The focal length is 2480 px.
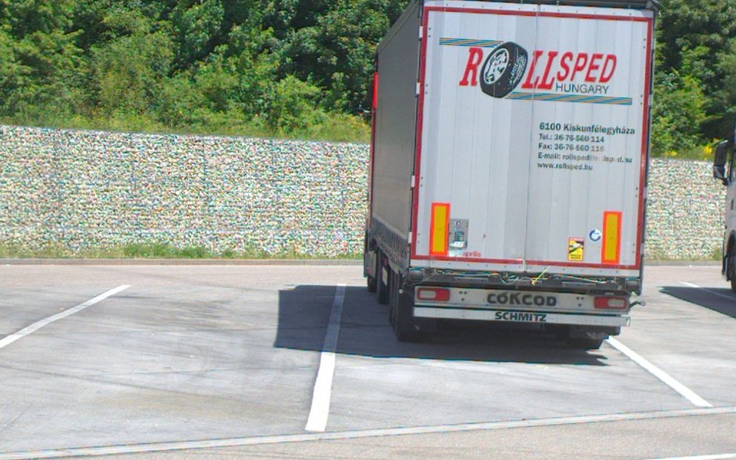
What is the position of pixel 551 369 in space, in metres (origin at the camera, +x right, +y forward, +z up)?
(1.94, 26.18, -1.46)

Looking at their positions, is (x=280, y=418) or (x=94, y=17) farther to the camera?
(x=94, y=17)

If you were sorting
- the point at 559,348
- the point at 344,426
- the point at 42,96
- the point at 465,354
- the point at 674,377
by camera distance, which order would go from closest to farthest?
1. the point at 344,426
2. the point at 674,377
3. the point at 465,354
4. the point at 559,348
5. the point at 42,96

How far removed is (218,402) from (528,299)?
666 cm

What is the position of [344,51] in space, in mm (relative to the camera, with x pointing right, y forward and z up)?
(-570, 59258, 4230)

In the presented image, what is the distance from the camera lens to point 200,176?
52.8 metres

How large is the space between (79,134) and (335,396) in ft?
96.4

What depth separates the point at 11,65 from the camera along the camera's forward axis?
52180 millimetres

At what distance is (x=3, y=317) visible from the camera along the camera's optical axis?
30.1m

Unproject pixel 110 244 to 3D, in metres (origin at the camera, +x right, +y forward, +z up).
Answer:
(-5.26, 50.63, -0.28)

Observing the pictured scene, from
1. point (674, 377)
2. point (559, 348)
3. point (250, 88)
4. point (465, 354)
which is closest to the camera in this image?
point (674, 377)

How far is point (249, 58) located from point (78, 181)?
8.21 metres

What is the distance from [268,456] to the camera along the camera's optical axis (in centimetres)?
1685

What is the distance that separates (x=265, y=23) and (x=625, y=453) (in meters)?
41.0

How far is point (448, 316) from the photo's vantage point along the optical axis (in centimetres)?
2902

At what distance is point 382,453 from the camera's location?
17109 mm

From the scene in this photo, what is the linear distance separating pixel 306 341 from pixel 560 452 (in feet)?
37.5

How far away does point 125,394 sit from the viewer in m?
21.4

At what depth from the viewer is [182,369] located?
23895 millimetres

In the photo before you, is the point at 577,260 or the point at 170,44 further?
the point at 170,44

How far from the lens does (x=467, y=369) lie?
25323 mm

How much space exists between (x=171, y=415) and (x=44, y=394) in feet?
6.22

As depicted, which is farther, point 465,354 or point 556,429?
point 465,354
